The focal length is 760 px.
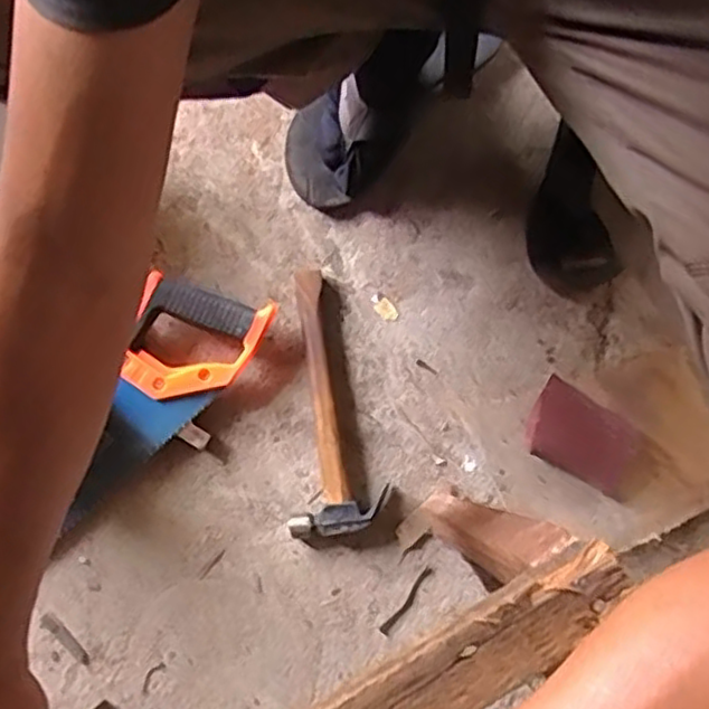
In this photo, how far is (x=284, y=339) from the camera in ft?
2.40

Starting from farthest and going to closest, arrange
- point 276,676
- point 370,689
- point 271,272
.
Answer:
point 271,272 → point 276,676 → point 370,689

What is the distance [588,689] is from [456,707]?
5.3 centimetres

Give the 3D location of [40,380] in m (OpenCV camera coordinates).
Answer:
(-0.152, 0.013, 0.366)

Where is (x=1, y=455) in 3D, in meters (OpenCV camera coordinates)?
(-0.176, 0.051, 0.379)

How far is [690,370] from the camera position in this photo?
2.323ft

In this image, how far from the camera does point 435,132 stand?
0.76 meters

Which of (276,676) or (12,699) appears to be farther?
(276,676)

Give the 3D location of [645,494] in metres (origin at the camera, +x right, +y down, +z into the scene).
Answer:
(0.264, 0.127, 0.686)

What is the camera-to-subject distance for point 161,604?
688 mm

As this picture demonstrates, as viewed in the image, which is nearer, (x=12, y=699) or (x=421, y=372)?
(x=12, y=699)

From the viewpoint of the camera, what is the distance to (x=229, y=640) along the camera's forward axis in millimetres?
679

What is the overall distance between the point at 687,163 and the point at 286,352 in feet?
1.31

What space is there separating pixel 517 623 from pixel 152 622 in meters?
0.49

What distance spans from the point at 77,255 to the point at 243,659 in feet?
1.51

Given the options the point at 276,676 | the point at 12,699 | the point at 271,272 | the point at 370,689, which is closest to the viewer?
the point at 370,689

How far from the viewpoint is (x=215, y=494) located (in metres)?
0.70

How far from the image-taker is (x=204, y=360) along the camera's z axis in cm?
72.4

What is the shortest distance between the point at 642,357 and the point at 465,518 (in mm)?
318

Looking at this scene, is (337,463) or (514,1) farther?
(337,463)

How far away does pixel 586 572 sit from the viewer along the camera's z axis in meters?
0.28

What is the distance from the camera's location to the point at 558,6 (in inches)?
19.01

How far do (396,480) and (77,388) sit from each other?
14.78 inches
